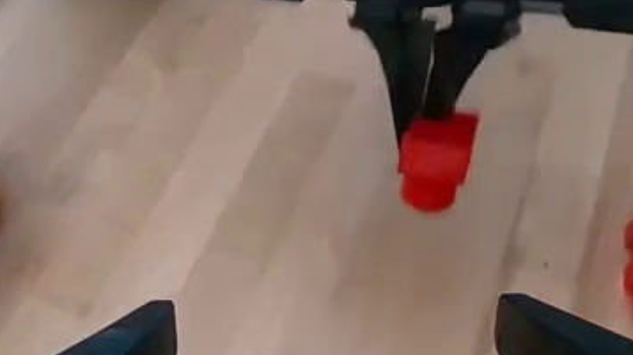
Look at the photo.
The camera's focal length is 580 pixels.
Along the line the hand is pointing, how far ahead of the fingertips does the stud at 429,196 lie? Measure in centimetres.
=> About 18 cm along the axis.
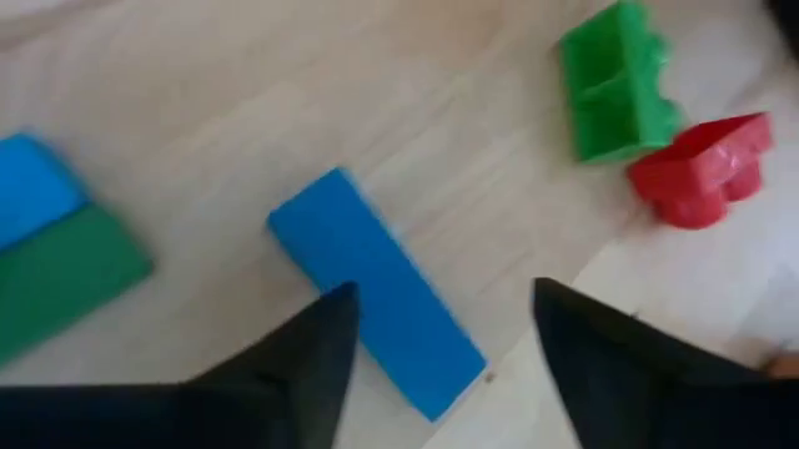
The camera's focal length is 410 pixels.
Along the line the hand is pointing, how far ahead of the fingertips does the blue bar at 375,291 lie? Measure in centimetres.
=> About 2 cm along the axis.
